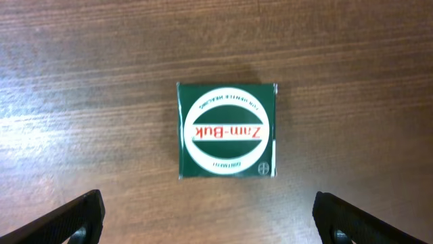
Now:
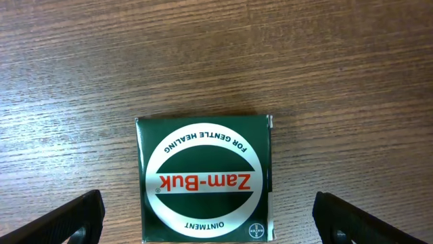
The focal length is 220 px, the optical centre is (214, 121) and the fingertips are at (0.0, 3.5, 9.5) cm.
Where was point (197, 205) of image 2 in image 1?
[221, 148]
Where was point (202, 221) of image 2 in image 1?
[225, 161]
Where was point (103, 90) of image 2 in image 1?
[141, 63]
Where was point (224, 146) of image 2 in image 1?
[243, 105]
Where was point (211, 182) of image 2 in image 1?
[232, 132]
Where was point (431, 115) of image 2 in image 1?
[385, 91]
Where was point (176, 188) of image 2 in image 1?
[207, 136]
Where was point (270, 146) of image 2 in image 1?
[275, 107]
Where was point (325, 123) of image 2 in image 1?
[312, 95]
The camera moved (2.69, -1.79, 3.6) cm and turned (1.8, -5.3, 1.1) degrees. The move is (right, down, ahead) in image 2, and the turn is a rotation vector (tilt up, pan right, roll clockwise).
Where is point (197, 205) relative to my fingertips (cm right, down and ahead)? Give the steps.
In image 1: (221, 148)
Lens distortion: small
Without the rotation = (221, 148) rotated by (-1.8, 5.3, -1.1) degrees = (242, 155)
Disparity in y = 155 - 205 = -50 px
Pixels from centre = 155 - 121 = 34 px
Depth = (focal length * move down - pixels from centre * move ahead) / disparity = (220 * (-1.79) - 34 * 3.6) / (-50) = (-393.8 - 122.4) / (-50) = -516.2 / (-50) = 10.3 cm
Right of the camera = (x - centre x) * depth / focal length = (197 - 214) * 10.3 / 220 = -0.8 cm
Down from the camera = (y - centre y) * depth / focal length = (205 - 121) * 10.3 / 220 = 3.9 cm
Offset = (right, down, depth) - fingertips = (-0.8, 3.9, 10.3) - (0.0, 3.5, 9.5) = (-0.8, 0.4, 0.8) cm
Would the fingertips close on that exact spot? maybe
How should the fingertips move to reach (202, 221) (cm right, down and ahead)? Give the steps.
In image 1: (225, 161)
Lens distortion: small
Without the rotation = (225, 161) rotated by (-1.8, 5.3, -1.1) degrees = (247, 168)
Disparity in y = 168 - 221 = -53 px
Pixels from centre = 168 - 121 = 47 px
Depth = (focal length * move down - pixels from centre * move ahead) / disparity = (220 * (-1.79) - 47 * 3.6) / (-53) = (-393.8 - 169.2) / (-53) = -563 / (-53) = 10.6 cm
Right of the camera = (x - centre x) * depth / focal length = (202 - 214) * 10.6 / 220 = -0.6 cm
Down from the camera = (y - centre y) * depth / focal length = (221 - 121) * 10.6 / 220 = 4.8 cm
Offset = (right, down, depth) - fingertips = (-0.6, 4.8, 10.6) - (0.0, 3.5, 9.5) = (-0.6, 1.3, 1.1) cm
Would the fingertips close on that exact spot? maybe
